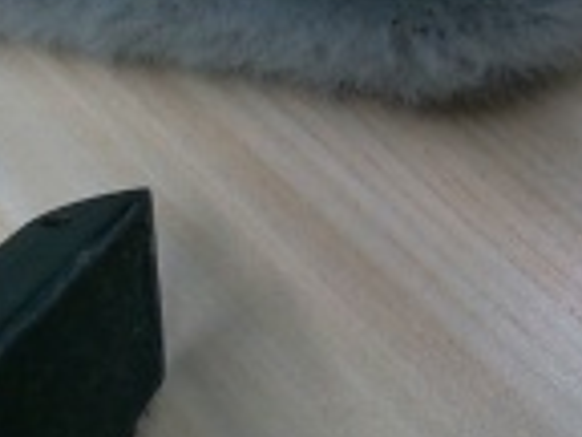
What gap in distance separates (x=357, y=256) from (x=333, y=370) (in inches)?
0.56

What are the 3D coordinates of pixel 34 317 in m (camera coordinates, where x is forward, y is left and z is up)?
(0.067, 0.018, -0.007)

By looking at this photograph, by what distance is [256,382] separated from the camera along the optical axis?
10.4cm

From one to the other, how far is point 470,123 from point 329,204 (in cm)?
2.2

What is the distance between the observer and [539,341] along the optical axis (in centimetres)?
10.1

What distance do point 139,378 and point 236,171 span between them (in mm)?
34

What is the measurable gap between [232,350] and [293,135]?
29 millimetres

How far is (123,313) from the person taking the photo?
3.18 inches

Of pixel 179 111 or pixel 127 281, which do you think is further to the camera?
pixel 179 111

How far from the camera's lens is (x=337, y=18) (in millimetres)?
114

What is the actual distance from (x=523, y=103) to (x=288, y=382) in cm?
4.8

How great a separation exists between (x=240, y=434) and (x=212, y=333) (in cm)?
1.3

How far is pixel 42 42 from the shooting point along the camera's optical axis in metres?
0.129

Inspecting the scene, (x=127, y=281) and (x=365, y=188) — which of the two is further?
(x=365, y=188)

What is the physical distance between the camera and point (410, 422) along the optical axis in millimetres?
100

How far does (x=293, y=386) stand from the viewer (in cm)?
10.4

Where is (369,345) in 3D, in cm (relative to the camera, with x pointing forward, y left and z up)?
(10.4, -1.0, -1.5)

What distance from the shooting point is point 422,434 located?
9.9cm

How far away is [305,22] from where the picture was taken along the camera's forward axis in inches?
4.53

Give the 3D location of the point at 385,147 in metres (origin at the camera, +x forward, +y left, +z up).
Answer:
(0.115, -0.013, 0.009)

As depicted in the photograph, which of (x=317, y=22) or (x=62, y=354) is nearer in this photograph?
(x=62, y=354)
